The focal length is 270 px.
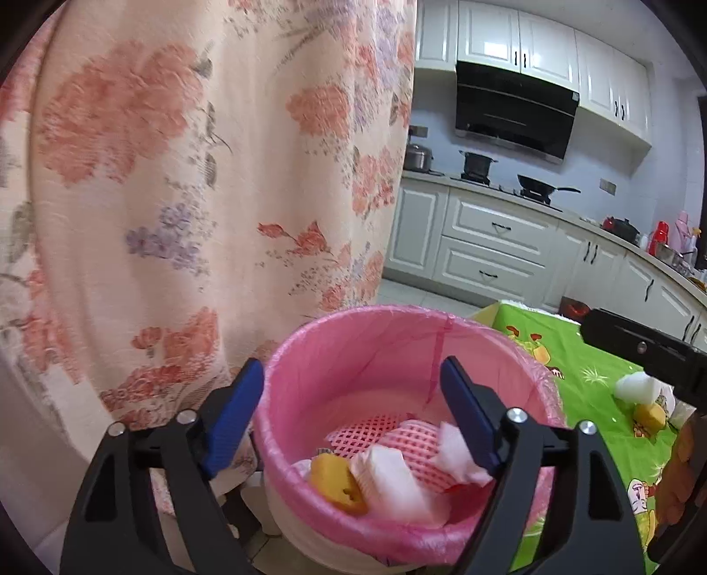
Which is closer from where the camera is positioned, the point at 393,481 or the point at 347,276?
the point at 393,481

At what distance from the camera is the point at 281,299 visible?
1.099 ft

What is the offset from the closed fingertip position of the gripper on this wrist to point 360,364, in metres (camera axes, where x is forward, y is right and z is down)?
(0.174, 0.010, 0.049)

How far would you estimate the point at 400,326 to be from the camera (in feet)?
0.95

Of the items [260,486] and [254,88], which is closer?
[254,88]

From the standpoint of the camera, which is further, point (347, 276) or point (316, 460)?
point (347, 276)

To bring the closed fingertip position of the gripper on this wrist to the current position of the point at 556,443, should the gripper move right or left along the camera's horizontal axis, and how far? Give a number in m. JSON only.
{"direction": "right", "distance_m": 0.064}

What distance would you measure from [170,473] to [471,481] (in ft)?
0.77

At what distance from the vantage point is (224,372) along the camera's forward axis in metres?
0.21

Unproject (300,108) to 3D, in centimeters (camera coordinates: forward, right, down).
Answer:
(23.9, -5.5, -19.5)

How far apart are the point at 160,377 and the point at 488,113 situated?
2.20m

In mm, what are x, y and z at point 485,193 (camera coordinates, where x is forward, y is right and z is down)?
(1443, 811, -593)

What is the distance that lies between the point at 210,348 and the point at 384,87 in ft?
1.62

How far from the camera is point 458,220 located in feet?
5.20

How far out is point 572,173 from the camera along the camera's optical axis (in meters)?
1.47

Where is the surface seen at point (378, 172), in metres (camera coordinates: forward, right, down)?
(0.485, 0.050, -0.226)

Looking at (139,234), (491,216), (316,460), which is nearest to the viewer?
(139,234)

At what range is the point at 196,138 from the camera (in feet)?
0.45

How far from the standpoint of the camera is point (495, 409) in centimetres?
7.7

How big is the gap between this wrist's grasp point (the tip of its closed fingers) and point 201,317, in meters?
0.12

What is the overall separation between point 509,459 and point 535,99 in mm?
2150

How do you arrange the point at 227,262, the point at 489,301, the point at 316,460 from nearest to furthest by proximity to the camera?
the point at 316,460 < the point at 227,262 < the point at 489,301

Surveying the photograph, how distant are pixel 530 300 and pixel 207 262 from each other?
1874 mm

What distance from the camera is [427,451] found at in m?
0.23

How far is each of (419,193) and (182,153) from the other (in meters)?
1.68

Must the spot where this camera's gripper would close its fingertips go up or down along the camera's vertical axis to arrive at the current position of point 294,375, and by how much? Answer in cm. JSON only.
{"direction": "down", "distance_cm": 3.9}

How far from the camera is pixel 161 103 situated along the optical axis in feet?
0.34
